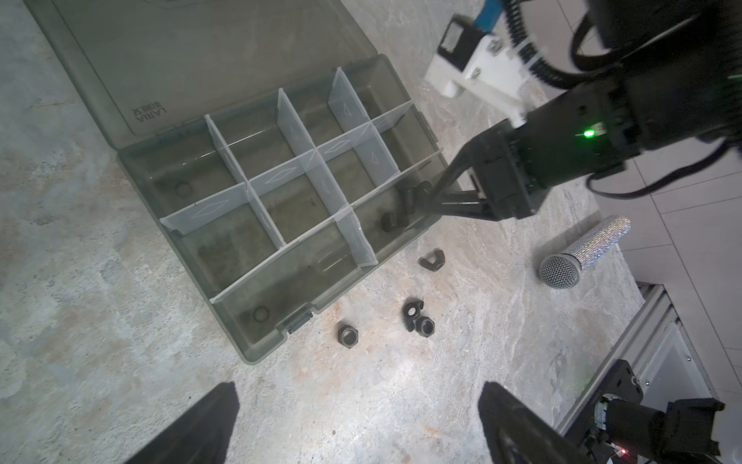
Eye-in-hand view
To avoid the hex nut at column 346, row 334, the gripper should sidestep right.
The hex nut at column 346, row 334, compared to the glittery-handled microphone at column 560, row 269, appears on the left side in the image.
